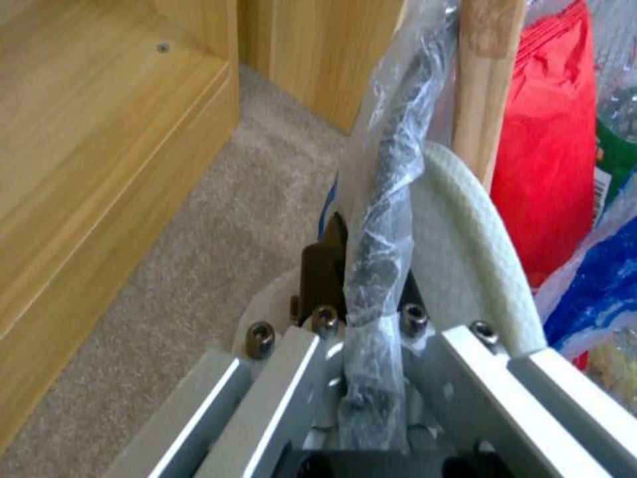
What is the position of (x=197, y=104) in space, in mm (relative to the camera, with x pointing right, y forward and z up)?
(-133, 357, 115)

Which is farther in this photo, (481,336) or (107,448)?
(107,448)

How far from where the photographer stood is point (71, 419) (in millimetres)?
300

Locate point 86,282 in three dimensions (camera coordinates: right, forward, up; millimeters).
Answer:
(-215, 298, -28)

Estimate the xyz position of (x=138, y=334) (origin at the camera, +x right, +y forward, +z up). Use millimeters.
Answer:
(-189, 339, -74)

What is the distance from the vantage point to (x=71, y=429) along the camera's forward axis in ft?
0.976

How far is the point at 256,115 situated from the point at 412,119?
40.5cm

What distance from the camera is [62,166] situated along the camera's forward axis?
29.4 cm

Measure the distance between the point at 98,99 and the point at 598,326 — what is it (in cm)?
41.7

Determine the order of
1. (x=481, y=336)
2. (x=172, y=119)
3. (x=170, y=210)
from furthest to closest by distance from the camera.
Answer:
(x=170, y=210)
(x=172, y=119)
(x=481, y=336)

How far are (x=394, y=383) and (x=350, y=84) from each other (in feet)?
1.332

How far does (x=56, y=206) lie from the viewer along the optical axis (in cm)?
28.0

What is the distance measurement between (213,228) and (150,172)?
0.095 meters

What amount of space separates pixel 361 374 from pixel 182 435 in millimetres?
48

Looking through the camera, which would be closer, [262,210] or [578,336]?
[578,336]

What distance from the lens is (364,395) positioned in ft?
0.297

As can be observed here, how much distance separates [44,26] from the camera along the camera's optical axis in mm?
352

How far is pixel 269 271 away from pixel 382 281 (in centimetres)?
30.0

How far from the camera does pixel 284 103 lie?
501 millimetres

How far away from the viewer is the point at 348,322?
0.101 meters

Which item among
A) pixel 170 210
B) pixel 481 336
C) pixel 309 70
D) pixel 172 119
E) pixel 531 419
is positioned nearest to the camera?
pixel 531 419

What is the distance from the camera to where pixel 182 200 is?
40.1 centimetres

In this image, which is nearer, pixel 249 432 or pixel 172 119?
pixel 249 432
